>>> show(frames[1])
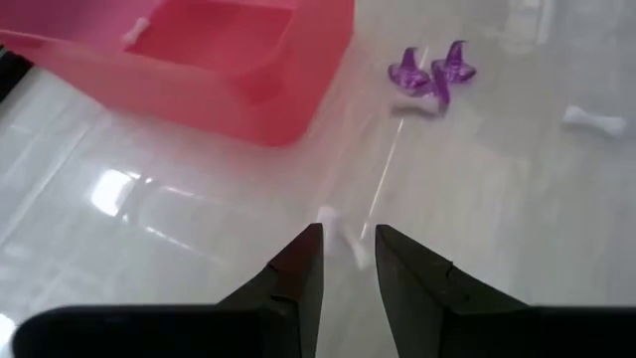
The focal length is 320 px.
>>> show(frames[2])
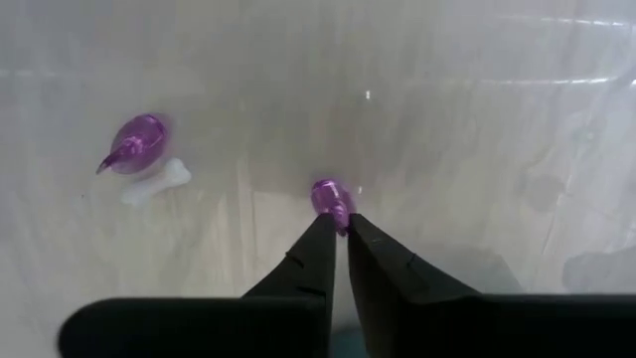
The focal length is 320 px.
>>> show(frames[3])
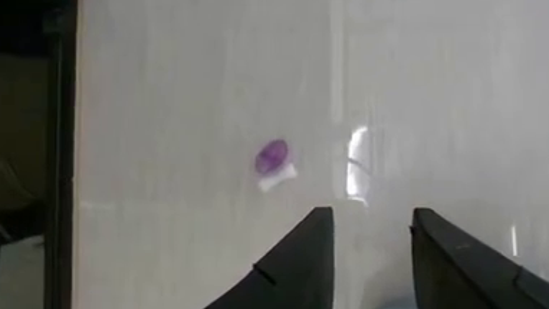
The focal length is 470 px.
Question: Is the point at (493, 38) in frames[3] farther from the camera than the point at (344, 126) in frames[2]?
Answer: yes

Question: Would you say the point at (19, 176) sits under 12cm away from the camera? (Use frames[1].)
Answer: no

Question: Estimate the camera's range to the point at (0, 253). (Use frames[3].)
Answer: approximately 78.2cm

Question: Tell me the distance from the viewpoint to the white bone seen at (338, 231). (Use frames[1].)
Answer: approximately 15.5cm

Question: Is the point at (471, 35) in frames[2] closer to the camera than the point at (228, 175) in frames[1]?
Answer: yes

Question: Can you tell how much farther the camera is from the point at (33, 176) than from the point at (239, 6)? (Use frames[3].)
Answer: approximately 28.4cm

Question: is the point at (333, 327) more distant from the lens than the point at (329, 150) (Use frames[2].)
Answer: yes

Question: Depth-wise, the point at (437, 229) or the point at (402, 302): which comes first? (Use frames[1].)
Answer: the point at (402, 302)

